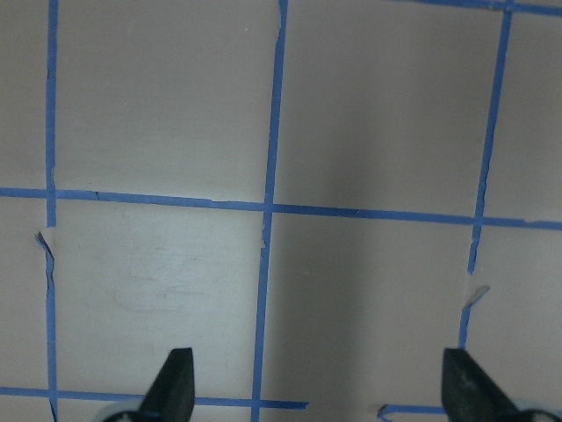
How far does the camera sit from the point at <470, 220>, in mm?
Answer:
about 472 millimeters
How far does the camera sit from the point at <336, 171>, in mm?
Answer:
about 459 millimeters
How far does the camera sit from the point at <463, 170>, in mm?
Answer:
about 463 millimeters
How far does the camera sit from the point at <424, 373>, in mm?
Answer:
about 498 millimeters
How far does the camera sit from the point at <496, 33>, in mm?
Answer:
about 443 millimeters
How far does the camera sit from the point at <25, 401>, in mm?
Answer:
about 488 millimeters
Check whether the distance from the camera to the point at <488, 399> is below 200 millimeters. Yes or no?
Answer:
yes
